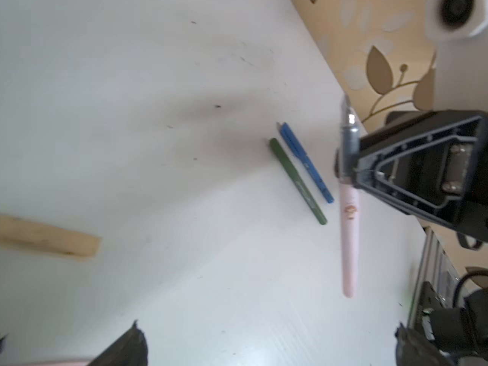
**To make the green pen at column 276, row 147 as far from the camera as the pale pink pen at column 349, row 150, which way would the green pen at column 276, row 147 need to move, toward the camera or away from the camera?
[A] toward the camera
[B] away from the camera**
A

**Would a student be correct in claiming the camera is closer to the pale pink pen at column 349, row 150 than to the green pen at column 276, row 147?
[A] no
[B] yes**
B

**In a 180-degree rotated copy of this photo, is the gripper to the left of the pale pink pen at column 349, row 150?
[A] no
[B] yes**
A

